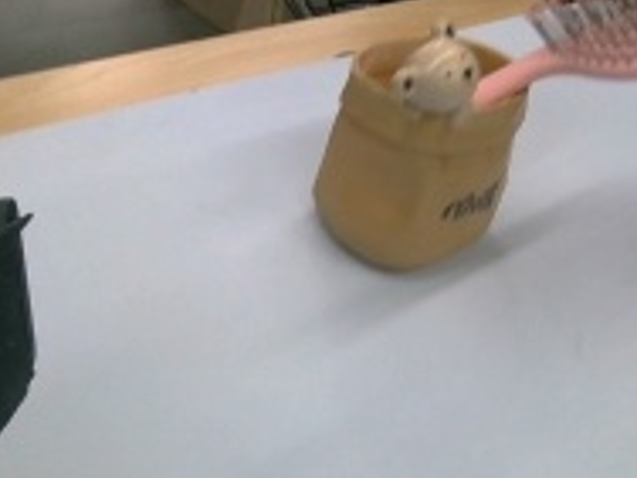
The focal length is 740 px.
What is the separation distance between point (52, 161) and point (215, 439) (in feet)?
0.578

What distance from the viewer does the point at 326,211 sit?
1.044 ft

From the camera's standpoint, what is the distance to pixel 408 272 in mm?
319

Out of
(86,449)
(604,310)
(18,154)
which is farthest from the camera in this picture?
(18,154)

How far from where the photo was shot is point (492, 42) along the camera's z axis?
0.521 meters

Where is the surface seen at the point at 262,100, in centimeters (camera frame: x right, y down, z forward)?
(-3.2, -8.1, 42.1)

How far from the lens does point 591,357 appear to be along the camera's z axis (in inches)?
11.51

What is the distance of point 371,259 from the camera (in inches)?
12.17

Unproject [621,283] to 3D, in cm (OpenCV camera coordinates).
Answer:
(13.4, 1.9, 33.0)

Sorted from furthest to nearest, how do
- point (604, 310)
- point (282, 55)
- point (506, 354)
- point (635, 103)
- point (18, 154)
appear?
point (282, 55), point (635, 103), point (18, 154), point (604, 310), point (506, 354)

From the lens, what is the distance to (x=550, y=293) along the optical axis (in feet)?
1.046

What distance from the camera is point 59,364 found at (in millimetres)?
260

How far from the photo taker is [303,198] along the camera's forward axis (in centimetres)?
35.2

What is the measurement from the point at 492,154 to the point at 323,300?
3.54 inches

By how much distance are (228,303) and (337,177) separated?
0.068m

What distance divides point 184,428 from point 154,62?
12.09 inches

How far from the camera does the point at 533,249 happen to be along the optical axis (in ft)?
1.119

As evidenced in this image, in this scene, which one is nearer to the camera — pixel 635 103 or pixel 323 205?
pixel 323 205

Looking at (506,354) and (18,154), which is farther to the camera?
(18,154)

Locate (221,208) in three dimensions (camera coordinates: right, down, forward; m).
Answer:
(-0.044, -0.014, 0.338)

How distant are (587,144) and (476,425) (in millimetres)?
226

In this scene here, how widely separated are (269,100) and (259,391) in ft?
0.687

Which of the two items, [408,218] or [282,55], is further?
[282,55]
